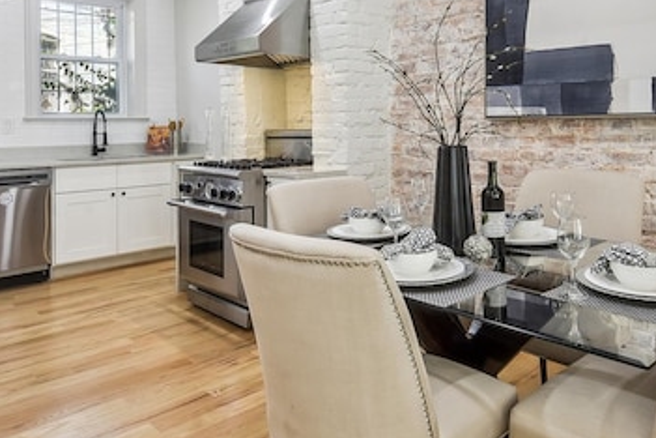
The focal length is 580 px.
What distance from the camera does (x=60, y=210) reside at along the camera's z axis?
468 centimetres

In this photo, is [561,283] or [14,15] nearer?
[561,283]

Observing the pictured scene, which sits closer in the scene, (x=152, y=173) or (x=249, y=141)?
(x=249, y=141)

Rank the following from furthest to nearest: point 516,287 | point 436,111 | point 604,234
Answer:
point 436,111, point 604,234, point 516,287

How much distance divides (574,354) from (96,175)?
13.1ft

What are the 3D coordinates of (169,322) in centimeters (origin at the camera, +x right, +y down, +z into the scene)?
(-94, 62, 370)

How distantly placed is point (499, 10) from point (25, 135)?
4046 millimetres

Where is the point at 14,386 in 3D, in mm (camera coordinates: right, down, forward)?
(-1412, 754, 2886)

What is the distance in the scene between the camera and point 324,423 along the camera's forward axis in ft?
4.04

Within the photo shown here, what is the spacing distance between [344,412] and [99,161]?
4153 mm

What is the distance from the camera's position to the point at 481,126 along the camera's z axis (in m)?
3.07

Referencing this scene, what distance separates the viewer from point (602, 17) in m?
2.42

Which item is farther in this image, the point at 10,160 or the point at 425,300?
the point at 10,160

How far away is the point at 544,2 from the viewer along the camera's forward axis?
8.66 feet

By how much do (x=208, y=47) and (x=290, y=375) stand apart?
3.11 metres

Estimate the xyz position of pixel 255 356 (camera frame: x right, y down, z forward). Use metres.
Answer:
(-0.36, 0.71, 3.13)

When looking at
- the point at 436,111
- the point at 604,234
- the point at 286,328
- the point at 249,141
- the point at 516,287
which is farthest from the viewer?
the point at 249,141

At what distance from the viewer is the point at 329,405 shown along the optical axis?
120 cm

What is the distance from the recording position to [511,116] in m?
2.88

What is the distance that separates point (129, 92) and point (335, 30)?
2.84m

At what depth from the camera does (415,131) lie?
139 inches

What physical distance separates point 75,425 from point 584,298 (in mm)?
2065

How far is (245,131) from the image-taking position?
431 cm
